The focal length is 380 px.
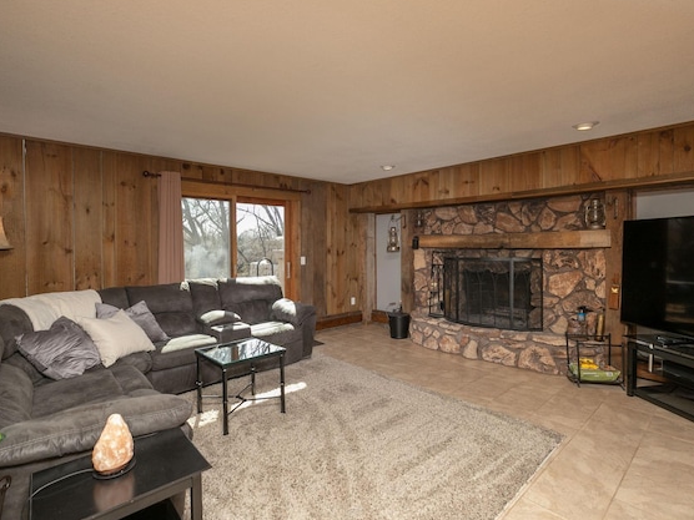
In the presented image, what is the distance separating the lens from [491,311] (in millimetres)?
4671

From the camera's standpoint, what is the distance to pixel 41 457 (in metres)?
1.44

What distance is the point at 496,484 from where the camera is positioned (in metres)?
2.11

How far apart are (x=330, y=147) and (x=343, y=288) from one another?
2958 millimetres

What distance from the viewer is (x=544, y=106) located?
2.76 meters

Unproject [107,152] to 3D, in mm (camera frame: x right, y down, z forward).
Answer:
(-2592, -1166, 4103)

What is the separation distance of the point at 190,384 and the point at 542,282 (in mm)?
3958

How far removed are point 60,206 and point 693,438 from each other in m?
5.74

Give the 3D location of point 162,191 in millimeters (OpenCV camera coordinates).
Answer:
(-2113, -789, 4337)

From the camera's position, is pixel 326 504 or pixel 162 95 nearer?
pixel 326 504

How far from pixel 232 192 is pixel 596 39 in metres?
4.22

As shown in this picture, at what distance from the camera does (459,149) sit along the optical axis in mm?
3960

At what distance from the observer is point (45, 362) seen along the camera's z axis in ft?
8.43

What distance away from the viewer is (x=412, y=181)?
5300 mm

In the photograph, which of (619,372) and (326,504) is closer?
(326,504)

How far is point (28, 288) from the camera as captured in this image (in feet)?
12.2

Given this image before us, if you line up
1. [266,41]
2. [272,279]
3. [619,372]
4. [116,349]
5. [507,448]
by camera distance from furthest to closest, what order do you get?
1. [272,279]
2. [619,372]
3. [116,349]
4. [507,448]
5. [266,41]

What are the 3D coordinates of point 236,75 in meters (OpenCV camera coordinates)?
(-0.66, -1.11, 2.26)

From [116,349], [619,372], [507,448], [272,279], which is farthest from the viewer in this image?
[272,279]

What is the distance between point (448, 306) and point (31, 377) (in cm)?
439

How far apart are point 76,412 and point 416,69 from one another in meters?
2.44

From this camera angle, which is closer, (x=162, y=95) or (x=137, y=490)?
(x=137, y=490)

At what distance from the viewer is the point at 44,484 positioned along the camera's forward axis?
137 centimetres
